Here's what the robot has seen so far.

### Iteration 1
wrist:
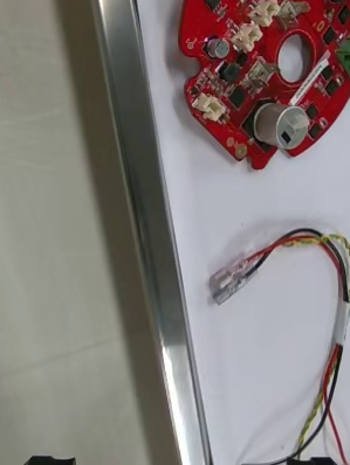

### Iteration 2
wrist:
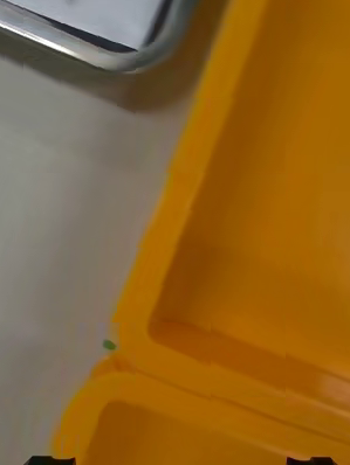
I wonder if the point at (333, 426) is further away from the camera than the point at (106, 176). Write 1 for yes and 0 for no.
0

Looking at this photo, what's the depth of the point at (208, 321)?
Around 28.0 centimeters

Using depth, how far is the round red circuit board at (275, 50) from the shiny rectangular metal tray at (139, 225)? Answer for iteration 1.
Around 8.7 centimeters

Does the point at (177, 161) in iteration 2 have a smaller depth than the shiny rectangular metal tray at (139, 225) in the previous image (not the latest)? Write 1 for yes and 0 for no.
0

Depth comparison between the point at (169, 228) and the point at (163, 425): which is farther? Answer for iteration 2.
The point at (163, 425)

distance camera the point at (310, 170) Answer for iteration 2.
Around 28.4 centimeters

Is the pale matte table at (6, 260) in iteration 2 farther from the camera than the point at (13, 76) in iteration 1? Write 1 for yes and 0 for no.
1

